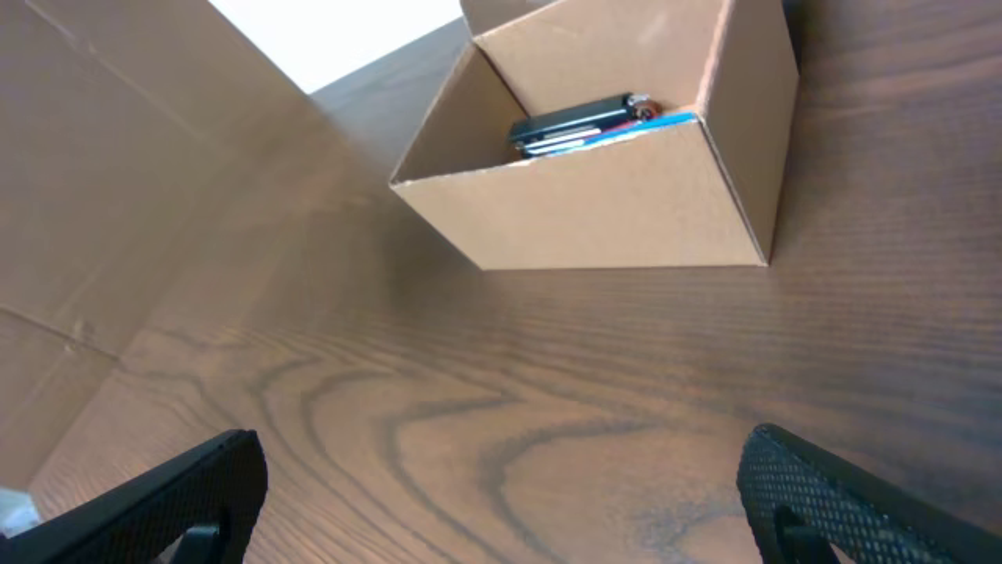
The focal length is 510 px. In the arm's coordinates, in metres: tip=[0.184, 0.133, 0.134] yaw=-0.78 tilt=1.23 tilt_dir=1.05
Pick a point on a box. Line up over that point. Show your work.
Box: pixel (663, 198)
Spot straight below the gripper: below the picture
Offset right in the picture ≈ 0.028 m
Offset up in the picture ≈ 0.138 m
Picture right, in the arm's axes = (cos(yaw), sin(yaw)) = (cos(-0.78), sin(-0.78)) = (0.711, -0.703)
Picture up, in the arm's axes = (-sin(yaw), cos(yaw)) = (0.703, 0.711)
Move = offset right × picture right + offset up × picture up = 0.028 × (0.711, -0.703) + 0.138 × (0.703, 0.711) = (0.117, 0.078) m
Goal = tip + move = (0.184, 0.133) + (0.117, 0.078) = (0.301, 0.211) m
Distance to move = √(0.117² + 0.078²) = 0.141 m
Lined up to begin with (within 0.02 m)? 0.141 ≥ 0.02, so no
